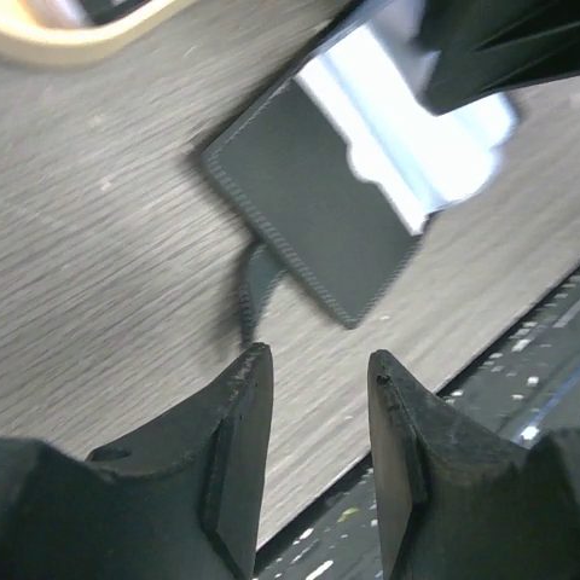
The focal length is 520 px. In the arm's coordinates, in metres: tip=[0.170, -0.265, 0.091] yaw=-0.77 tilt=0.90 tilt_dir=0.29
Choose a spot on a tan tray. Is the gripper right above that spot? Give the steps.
Tan tray: pixel (33, 39)
Spot straight below the gripper: (216, 316)
Gap right in the picture ~ -0.065 m
Gap up in the picture ~ 0.087 m
Picture right, in the arm's axes = (cos(yaw), sin(yaw)) = (cos(-0.77), sin(-0.77)) = (0.718, -0.696)
Picture up, in the arm's axes = (-sin(yaw), cos(yaw)) = (0.696, 0.718)
Move = gap right * picture right + gap up * picture up = -0.065 * (0.718, -0.696) + 0.087 * (0.696, 0.718) = (0.014, 0.108) m
Target = tip + move = (0.170, -0.265) + (0.014, 0.108) = (0.184, -0.157) m
Length of the move = sqrt(0.014**2 + 0.108**2) = 0.109 m
Lined up (within 0.02 m)? 0.109 >= 0.02, so no
